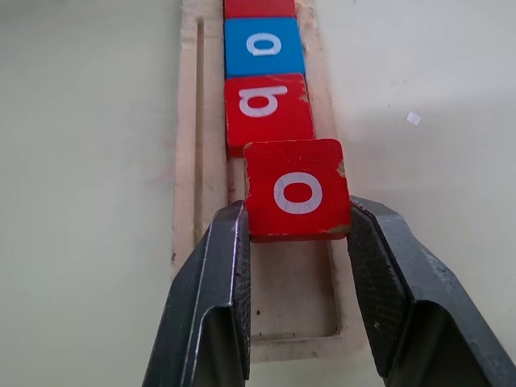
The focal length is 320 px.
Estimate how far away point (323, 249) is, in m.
0.109
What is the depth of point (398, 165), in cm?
12.2
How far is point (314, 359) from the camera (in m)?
0.094
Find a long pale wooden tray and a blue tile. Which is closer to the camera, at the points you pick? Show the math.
Long pale wooden tray: at (305, 314), depth ≈ 9.9 cm
Blue tile: at (271, 58), depth ≈ 12.9 cm
Comparison: 9.9 < 12.9
Closer to the camera: long pale wooden tray
